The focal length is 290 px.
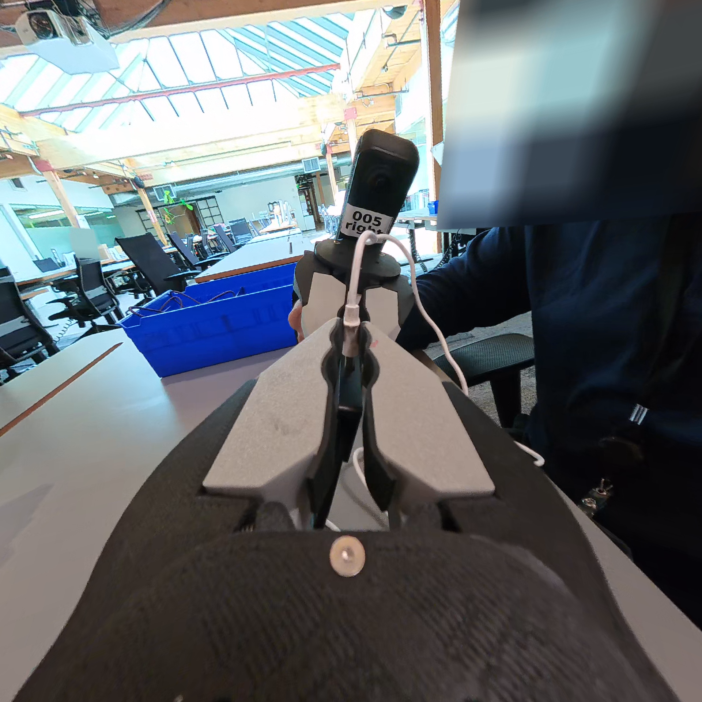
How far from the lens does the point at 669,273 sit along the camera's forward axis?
20.2 centimetres

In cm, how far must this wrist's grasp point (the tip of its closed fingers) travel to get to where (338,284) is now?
6.9

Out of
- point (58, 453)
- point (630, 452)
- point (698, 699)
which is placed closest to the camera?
point (698, 699)

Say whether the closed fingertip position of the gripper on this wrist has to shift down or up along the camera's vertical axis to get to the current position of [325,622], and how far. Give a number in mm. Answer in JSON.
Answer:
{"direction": "down", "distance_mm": 54}

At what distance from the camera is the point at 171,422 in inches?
13.99

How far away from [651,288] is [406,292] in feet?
0.574

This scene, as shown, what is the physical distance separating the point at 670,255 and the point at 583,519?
185mm

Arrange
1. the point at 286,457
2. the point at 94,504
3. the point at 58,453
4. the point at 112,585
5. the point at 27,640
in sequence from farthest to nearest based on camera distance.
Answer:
the point at 58,453
the point at 94,504
the point at 27,640
the point at 286,457
the point at 112,585

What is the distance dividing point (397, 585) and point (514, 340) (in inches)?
21.58

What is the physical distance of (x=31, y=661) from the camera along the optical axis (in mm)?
164

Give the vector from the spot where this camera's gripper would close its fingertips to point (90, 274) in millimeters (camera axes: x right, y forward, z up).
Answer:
(-2851, 3075, 821)

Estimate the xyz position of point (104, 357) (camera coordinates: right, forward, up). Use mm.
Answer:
(-517, 618, -13)

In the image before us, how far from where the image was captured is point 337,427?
0.406 feet

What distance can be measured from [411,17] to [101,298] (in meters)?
5.314

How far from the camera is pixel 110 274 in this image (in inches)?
149.64

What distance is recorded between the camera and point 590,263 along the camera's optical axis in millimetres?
258

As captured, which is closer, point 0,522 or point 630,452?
point 630,452

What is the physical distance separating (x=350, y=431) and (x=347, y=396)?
0.049 ft

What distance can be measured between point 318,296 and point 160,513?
15.6cm

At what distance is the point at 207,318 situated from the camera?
436 mm

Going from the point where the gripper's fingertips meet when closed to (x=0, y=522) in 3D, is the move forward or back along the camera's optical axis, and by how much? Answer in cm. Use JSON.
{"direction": "forward", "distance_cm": 10.8}

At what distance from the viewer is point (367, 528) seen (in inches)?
7.77

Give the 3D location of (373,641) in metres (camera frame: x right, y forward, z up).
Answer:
(0.003, 0.041, -0.041)

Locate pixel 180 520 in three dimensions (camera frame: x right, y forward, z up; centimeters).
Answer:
(-3.4, 5.8, -3.4)

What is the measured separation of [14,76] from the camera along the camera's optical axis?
12.705ft

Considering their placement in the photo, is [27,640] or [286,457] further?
[27,640]
